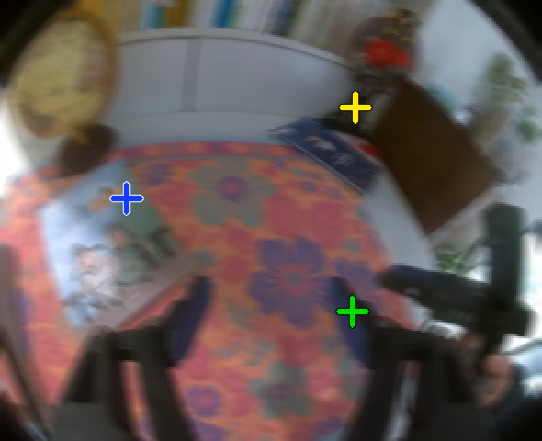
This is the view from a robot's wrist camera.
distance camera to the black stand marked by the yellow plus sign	44.3 cm
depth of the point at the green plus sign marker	8.2 cm
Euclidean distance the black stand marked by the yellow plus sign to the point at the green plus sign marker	53.4 cm
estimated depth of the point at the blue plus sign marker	22.3 cm
